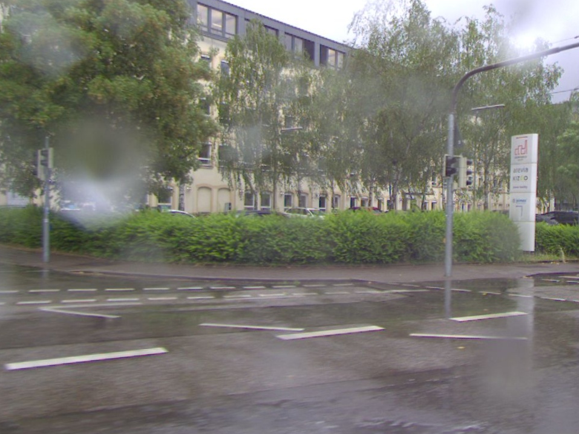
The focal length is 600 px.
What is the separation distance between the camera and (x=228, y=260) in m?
16.4

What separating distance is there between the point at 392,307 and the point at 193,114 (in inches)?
430

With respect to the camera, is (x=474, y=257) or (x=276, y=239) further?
(x=474, y=257)

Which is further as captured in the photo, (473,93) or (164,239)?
(473,93)

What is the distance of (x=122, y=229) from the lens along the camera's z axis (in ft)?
58.8

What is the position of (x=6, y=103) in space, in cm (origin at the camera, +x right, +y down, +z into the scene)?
(-901, -354, 2078)

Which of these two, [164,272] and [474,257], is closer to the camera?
[164,272]

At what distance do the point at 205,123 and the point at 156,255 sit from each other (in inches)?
307

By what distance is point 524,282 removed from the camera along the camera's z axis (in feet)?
65.7

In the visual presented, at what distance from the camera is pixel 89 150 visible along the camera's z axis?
18.5m

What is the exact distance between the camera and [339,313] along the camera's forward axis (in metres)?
16.4

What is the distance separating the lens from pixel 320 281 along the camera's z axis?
53.8ft

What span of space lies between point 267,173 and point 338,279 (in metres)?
33.2

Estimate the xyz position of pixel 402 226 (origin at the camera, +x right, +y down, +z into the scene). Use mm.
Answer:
(3270, 278, 17006)

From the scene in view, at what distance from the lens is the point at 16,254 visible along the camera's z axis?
63.9 ft

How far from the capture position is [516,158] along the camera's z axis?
20413 mm

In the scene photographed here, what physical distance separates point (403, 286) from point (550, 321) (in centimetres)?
904

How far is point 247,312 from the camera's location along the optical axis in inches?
642

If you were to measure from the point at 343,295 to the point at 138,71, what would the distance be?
11397 millimetres

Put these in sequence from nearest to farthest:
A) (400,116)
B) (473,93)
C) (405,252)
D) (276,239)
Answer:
(276,239) < (405,252) < (400,116) < (473,93)

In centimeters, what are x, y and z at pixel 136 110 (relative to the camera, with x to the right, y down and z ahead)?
(-497, -337, 2065)

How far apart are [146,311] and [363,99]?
1226cm

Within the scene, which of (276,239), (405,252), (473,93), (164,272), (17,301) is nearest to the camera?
(17,301)
